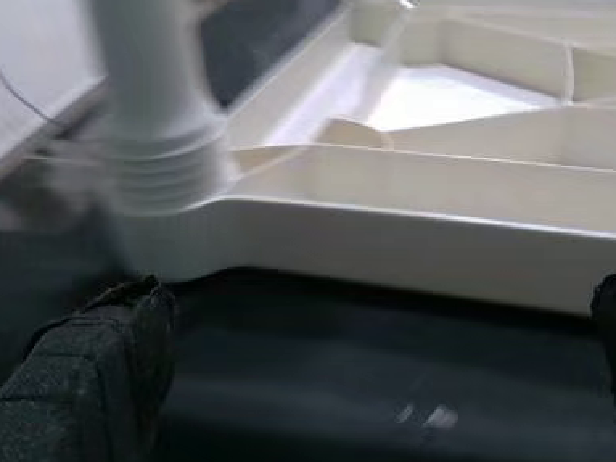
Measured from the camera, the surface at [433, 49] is 444 mm away.
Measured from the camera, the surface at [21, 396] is 69 mm away.
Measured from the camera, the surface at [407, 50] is 448 mm away.
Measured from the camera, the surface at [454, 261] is 220 mm away.
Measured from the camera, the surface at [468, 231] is 211 mm away.
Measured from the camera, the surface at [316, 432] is 188 mm away.
